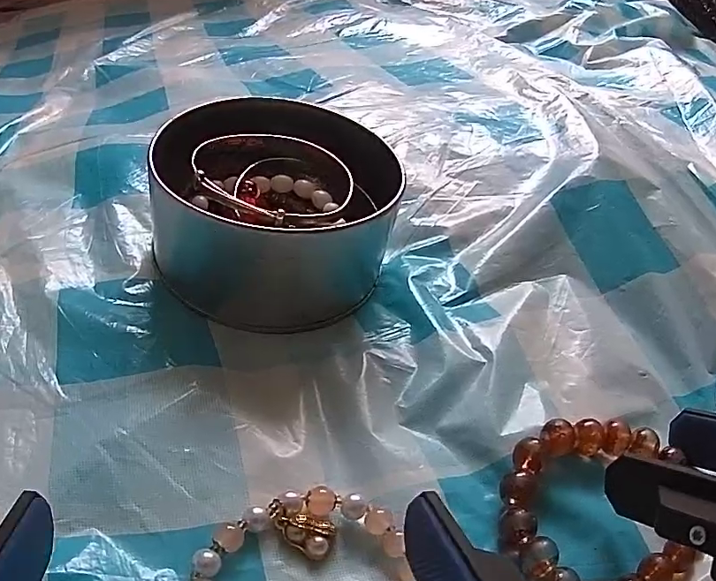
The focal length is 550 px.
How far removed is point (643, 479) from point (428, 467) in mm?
66

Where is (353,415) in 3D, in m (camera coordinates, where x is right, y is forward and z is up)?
(-0.001, 0.171, -0.039)

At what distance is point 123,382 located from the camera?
16.2cm

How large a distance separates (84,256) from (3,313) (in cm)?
4.3

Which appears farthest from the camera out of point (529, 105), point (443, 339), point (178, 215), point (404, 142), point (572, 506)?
point (529, 105)

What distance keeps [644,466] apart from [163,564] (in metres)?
0.13

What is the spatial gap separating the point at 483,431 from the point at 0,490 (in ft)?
0.49

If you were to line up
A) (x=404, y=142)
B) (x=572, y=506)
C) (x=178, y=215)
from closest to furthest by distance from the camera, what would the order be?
(x=572, y=506), (x=178, y=215), (x=404, y=142)

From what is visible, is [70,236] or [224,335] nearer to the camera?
[224,335]

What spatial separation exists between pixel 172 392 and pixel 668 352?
0.653 feet

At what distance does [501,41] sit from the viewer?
0.55 metres

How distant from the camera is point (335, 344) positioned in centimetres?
19.6

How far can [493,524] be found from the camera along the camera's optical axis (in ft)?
0.47

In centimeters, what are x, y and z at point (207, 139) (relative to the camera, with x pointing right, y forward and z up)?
(-6.2, 22.2, 6.6)

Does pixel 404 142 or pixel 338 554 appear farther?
pixel 404 142

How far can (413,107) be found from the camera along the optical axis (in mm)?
338

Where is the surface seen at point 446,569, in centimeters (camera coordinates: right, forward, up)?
(1.9, 9.2, -5.1)

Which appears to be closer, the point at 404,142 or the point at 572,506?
the point at 572,506

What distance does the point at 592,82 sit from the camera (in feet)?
1.53

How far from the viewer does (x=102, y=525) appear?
0.401 feet

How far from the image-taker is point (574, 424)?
17.5 cm

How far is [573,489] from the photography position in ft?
0.50

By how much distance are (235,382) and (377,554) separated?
7.3cm
